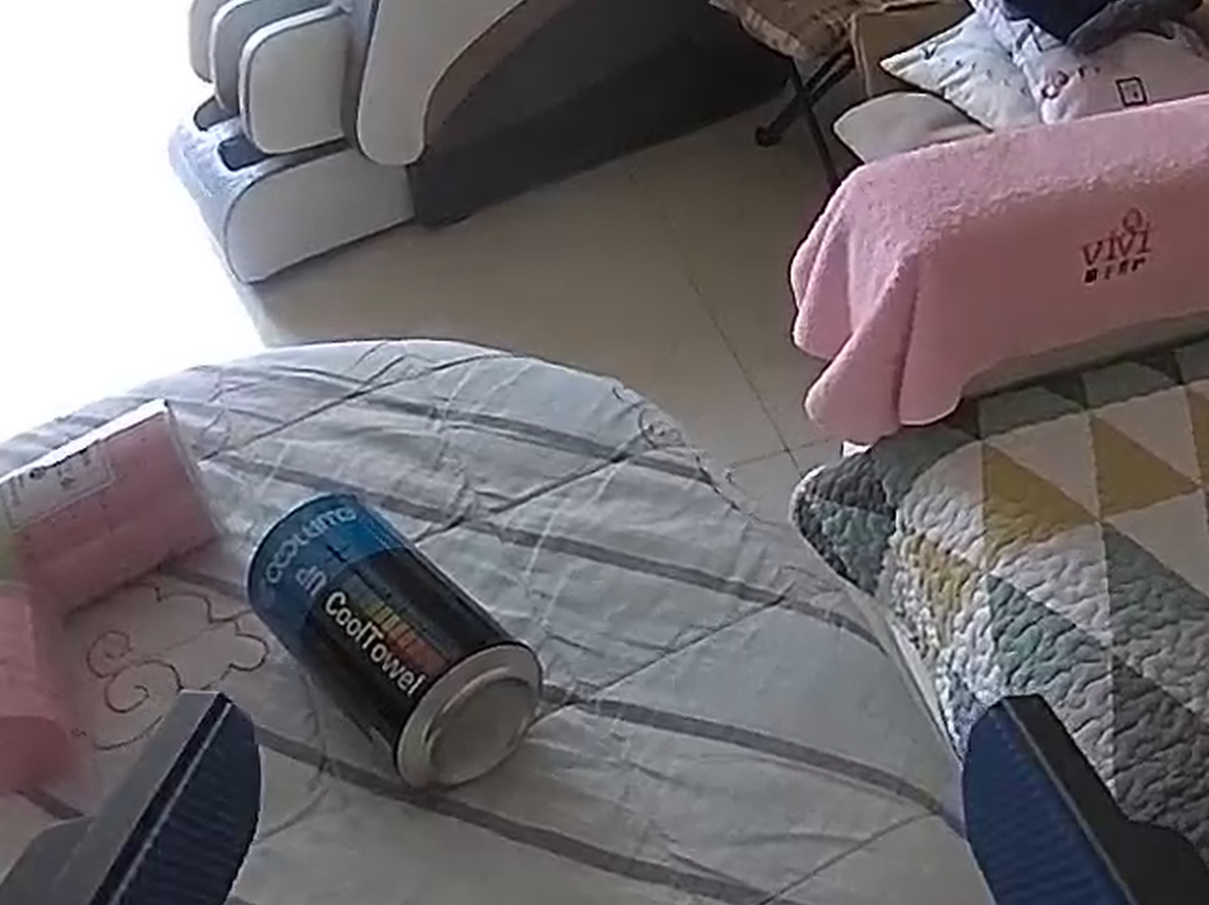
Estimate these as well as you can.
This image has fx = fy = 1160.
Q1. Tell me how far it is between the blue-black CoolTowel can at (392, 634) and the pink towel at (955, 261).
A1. 65.6 cm

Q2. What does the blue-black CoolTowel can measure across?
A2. 5.8 cm

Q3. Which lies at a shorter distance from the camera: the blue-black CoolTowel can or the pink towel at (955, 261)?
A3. The blue-black CoolTowel can

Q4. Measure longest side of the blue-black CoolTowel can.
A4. 12.5 cm

